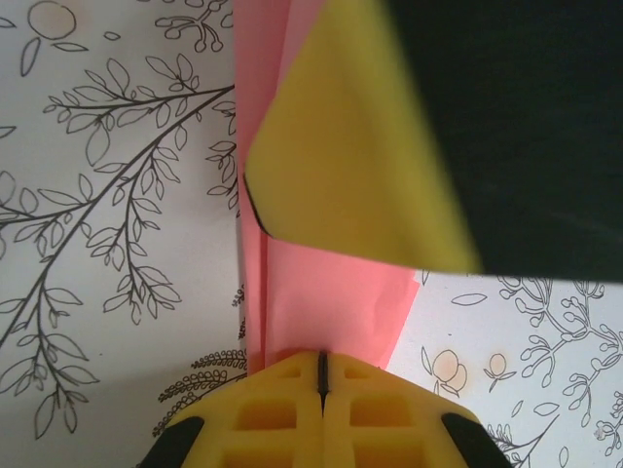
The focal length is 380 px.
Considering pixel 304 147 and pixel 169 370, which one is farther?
pixel 169 370

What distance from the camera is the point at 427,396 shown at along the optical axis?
0.069 m

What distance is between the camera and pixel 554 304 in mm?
131

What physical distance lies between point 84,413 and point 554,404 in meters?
0.139

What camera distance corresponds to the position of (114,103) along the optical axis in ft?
0.283

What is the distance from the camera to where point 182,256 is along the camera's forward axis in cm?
8.8

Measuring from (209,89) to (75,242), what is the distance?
0.048 metres

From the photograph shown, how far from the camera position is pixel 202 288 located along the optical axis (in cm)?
8.9

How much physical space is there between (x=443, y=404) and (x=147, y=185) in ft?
0.251

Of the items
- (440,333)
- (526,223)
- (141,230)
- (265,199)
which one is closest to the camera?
(526,223)

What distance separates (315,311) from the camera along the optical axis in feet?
0.319

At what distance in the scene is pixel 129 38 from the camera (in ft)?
0.292

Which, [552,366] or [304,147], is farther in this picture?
[552,366]

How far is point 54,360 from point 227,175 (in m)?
0.054

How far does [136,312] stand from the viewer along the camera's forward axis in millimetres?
83

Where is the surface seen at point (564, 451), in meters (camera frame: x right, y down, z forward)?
(0.083, 0.072, 0.125)

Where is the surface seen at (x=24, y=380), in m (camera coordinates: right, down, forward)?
(-0.057, 0.029, 0.074)

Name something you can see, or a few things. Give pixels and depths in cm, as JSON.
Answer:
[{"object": "folded paper", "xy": [320, 302], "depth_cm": 9.8}]
